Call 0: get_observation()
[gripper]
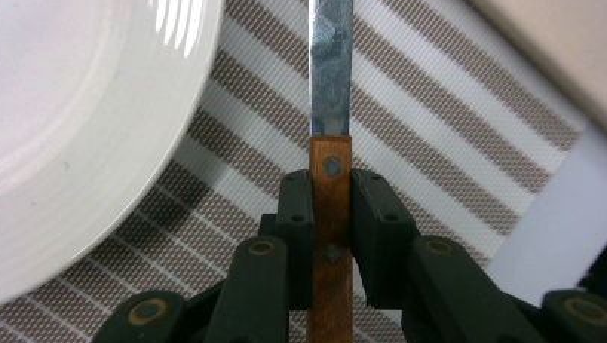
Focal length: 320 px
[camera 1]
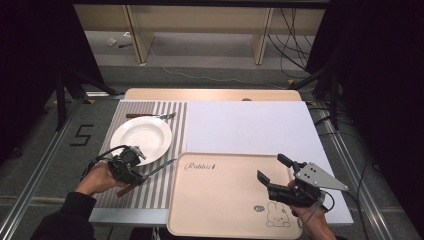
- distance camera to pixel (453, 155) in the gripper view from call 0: 14.2 cm
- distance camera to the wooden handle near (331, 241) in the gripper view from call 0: 9.6 cm
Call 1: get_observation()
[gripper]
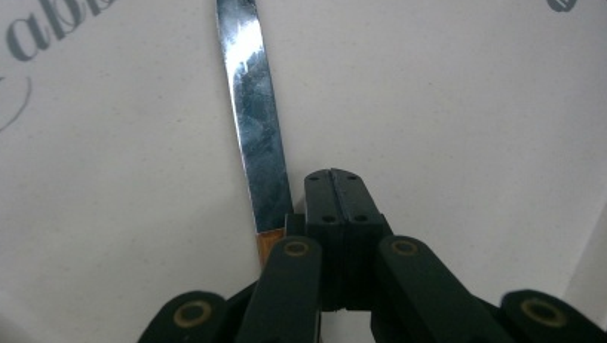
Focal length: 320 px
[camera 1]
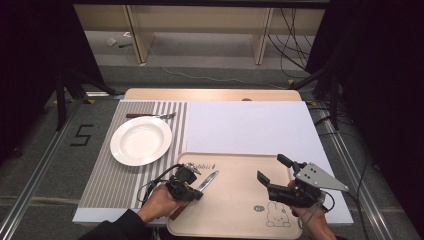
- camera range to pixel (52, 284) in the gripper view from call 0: 13.3 cm
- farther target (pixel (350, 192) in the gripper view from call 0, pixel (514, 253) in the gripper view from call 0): pixel (514, 253) in the gripper view from call 0
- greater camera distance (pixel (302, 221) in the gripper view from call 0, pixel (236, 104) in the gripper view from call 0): pixel (236, 104) in the gripper view from call 0
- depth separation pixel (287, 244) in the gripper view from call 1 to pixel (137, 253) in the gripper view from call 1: 6.1 cm
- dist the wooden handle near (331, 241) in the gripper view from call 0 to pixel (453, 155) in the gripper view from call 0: 8.0 cm
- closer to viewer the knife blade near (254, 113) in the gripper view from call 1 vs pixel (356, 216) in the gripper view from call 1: pixel (356, 216) in the gripper view from call 1
